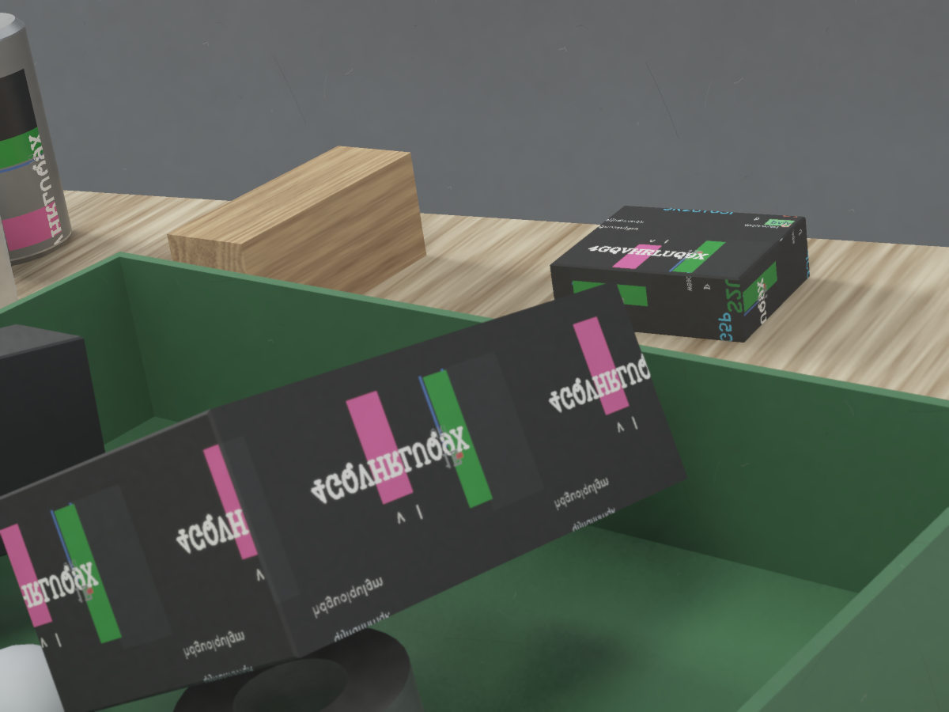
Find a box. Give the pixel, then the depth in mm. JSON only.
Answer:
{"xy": [690, 268], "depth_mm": 837}

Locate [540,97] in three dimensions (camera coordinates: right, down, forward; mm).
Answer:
(40, -157, 1216)

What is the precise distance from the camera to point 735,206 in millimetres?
1180

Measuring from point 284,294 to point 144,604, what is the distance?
10.24 inches

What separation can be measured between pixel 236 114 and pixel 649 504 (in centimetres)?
73.3

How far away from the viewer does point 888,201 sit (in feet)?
3.71

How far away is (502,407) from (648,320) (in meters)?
0.31

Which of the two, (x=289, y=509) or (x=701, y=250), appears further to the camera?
(x=701, y=250)

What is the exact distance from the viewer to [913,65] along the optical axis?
3.571ft

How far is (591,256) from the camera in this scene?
34.08 inches

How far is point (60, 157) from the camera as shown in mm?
1441

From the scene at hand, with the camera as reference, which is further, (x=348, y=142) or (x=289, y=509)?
(x=348, y=142)

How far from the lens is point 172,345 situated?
80.9cm

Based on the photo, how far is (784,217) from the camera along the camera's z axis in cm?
87.8

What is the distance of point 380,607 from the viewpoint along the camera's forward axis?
19.53 inches

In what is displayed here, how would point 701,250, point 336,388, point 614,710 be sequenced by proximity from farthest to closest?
1. point 701,250
2. point 614,710
3. point 336,388

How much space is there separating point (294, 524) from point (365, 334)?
0.830ft

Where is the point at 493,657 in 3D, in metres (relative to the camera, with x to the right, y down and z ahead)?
(0.006, 0.095, 0.628)
